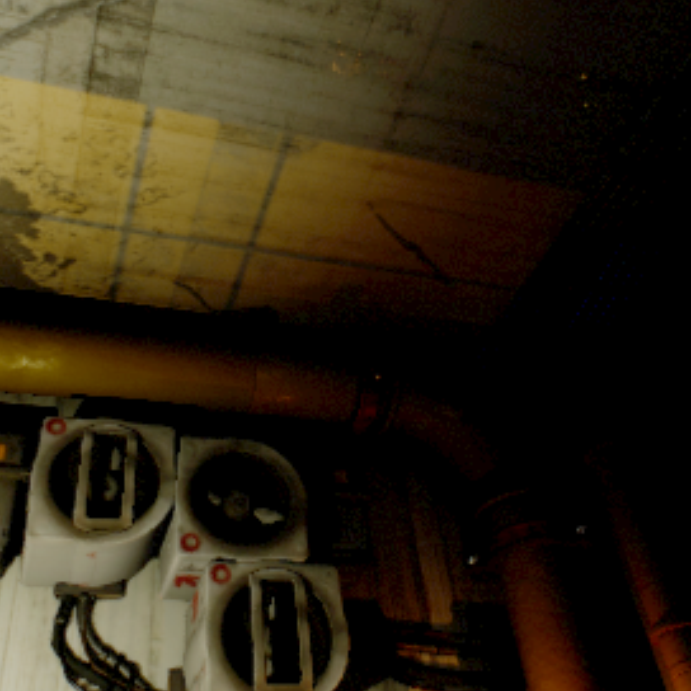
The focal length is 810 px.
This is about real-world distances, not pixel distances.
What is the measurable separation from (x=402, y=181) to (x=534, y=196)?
100 centimetres

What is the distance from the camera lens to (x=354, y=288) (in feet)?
20.6

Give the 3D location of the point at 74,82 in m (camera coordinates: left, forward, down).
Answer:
(1.58, 4.60, -1.55)

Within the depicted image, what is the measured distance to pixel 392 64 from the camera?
476 cm

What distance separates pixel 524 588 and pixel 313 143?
3200 mm

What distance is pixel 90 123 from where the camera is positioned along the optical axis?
4.82 m

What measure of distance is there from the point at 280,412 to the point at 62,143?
2.36 metres

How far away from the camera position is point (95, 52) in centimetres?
446

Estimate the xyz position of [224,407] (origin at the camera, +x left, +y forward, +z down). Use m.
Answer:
(0.85, 5.76, 0.41)

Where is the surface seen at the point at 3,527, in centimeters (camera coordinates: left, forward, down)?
(197, 477, 102)

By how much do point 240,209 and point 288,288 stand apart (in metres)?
0.89

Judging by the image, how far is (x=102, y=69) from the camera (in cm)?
455

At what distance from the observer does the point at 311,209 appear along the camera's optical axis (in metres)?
5.59

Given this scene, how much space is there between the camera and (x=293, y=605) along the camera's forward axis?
16.3 ft

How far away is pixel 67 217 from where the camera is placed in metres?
5.38

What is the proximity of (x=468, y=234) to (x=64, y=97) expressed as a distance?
295cm

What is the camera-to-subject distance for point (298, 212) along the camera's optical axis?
5.59 meters
